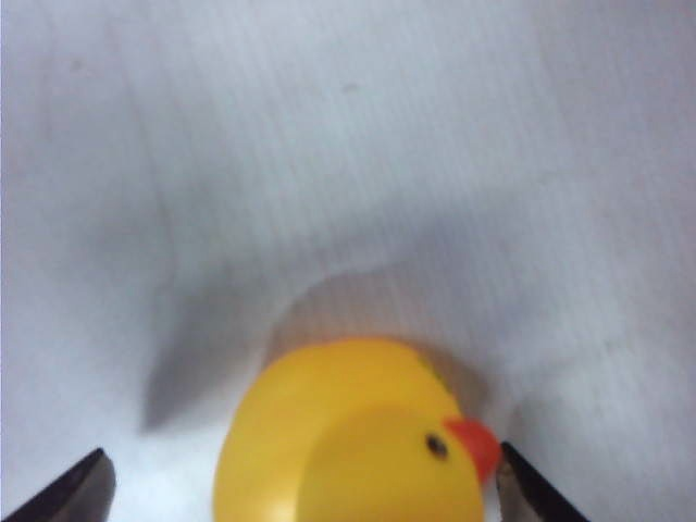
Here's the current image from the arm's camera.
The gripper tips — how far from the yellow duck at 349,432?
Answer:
around 2.1 cm
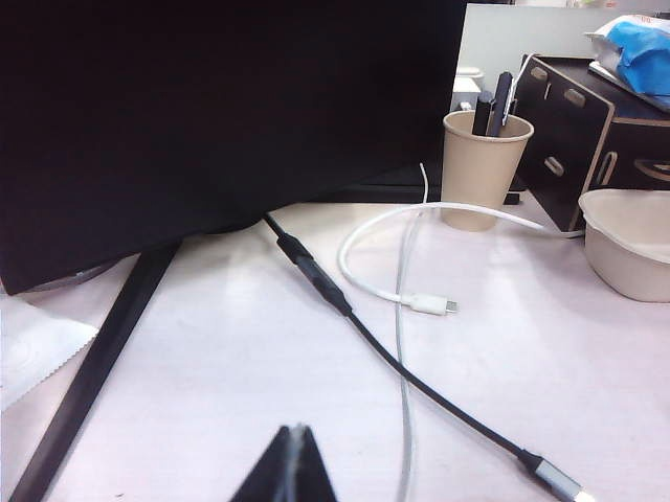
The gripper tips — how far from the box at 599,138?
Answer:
around 38.8 cm
